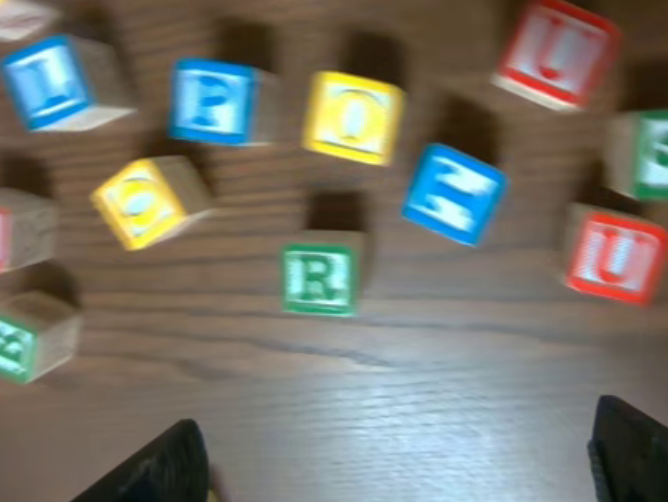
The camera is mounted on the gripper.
**Question:** If you extend the line from the green-lettered cube at (665, 149) through the yellowish cube at (154, 198) beyond the yellowish cube at (154, 198), does it keep heading left or right horizontally? Return JSON.
**Answer:** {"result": "left"}

**Question:** If a text caption were centered exactly between the light-wood cube at (29, 328) and the yellowish cube at (154, 198), on which side of the caption would the light-wood cube at (29, 328) be: left or right? Return JSON.
**Answer:** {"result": "left"}

**Question:** Which arrow key, left or right, moves a cursor on this image from the green-lettered cube at (665, 149) toward the light-wood cube at (29, 328)? Return JSON.
**Answer:** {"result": "left"}

**Question:** If the photo were a map with north at the top, would the green-lettered cube at (665, 149) be south of the light-wood cube at (29, 328)? Return JSON.
**Answer:** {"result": "no"}

